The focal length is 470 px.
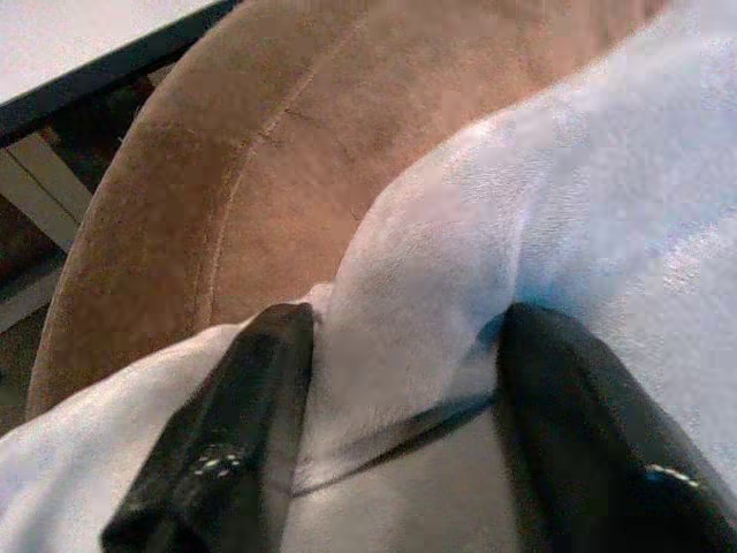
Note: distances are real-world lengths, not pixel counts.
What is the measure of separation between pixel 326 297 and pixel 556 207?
54 mm

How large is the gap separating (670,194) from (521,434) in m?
0.056

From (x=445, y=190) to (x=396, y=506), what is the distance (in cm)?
6.0

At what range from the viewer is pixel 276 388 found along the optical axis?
74mm

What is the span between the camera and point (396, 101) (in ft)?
0.827

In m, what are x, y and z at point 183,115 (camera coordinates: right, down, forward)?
(-0.091, -0.077, 0.227)

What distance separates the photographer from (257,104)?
236 millimetres

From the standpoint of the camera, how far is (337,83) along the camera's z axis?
24.7 cm

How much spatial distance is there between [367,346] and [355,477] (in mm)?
25

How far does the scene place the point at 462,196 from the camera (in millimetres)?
91

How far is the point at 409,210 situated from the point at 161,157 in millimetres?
168

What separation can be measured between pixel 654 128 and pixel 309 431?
0.090 meters

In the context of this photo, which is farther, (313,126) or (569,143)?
(313,126)

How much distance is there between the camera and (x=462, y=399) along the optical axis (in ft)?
0.297

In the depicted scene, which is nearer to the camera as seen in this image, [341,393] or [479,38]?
[341,393]

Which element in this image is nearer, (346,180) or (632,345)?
(632,345)

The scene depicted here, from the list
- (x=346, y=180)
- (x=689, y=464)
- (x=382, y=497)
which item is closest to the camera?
(x=689, y=464)

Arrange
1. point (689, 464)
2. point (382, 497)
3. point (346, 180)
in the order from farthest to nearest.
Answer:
point (346, 180) > point (382, 497) > point (689, 464)

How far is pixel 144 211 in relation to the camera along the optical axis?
0.207 metres

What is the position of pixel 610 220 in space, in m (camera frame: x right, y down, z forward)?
(0.047, -0.011, 0.094)

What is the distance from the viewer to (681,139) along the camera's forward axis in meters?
0.093

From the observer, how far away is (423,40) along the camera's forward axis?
264mm

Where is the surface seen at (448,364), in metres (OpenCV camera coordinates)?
(0.015, 0.017, 0.090)
